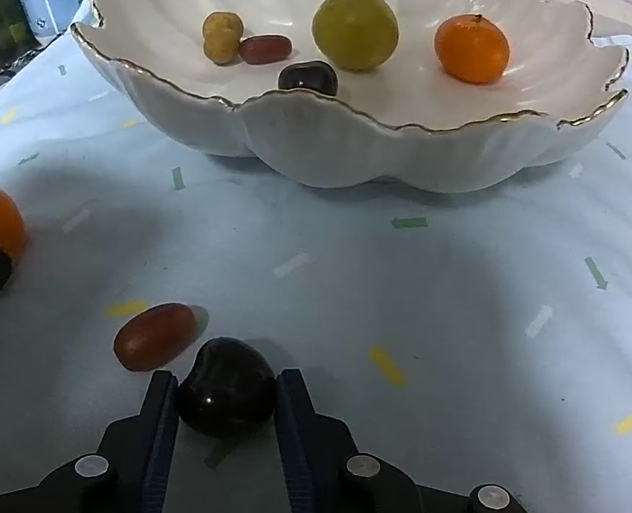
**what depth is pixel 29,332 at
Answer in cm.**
Its depth is about 14.0cm.

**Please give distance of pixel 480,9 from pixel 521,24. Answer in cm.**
Roughly 3.6cm in a straight line.

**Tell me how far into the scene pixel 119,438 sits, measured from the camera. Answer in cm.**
The depth is 8.3cm.

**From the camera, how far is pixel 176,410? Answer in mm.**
Looks like 107mm.

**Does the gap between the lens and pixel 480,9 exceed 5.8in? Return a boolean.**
True

